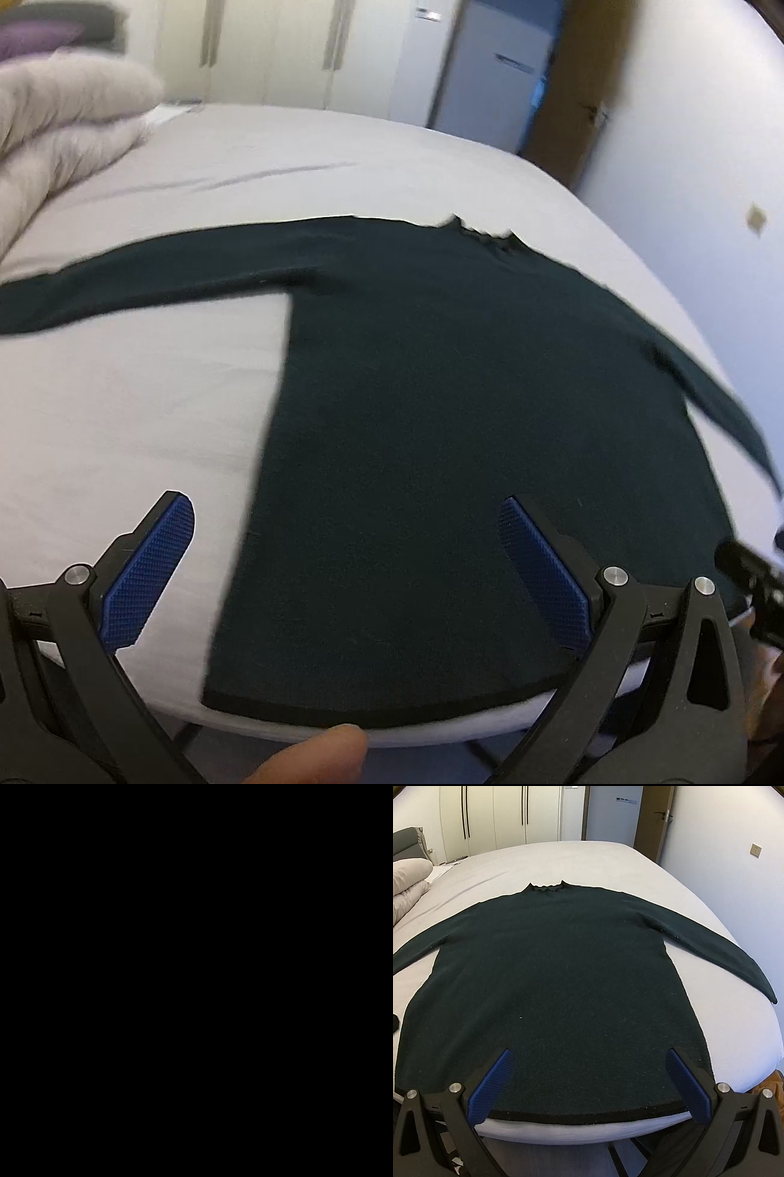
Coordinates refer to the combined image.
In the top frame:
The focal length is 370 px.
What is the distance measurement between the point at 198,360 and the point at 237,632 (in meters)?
0.211

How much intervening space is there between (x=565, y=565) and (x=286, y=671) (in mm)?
157

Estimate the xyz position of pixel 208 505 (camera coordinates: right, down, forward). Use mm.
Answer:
(-113, 72, 206)

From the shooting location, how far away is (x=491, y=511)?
0.244 m

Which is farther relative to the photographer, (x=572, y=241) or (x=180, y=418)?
(x=572, y=241)

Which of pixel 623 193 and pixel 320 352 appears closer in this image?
pixel 320 352

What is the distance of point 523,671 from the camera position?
0.174 metres

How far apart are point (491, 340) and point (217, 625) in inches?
12.52

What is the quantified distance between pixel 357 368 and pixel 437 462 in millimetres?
98

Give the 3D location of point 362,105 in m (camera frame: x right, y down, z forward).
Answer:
(-0.140, -1.911, 1.968)

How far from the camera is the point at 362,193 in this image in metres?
0.608

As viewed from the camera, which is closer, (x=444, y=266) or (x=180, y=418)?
(x=180, y=418)

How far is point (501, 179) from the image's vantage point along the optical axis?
0.990 m

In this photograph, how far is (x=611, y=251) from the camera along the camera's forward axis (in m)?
0.819

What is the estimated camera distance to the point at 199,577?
6.91 inches

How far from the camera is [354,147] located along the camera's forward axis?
0.857 metres

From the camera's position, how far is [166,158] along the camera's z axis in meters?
0.597
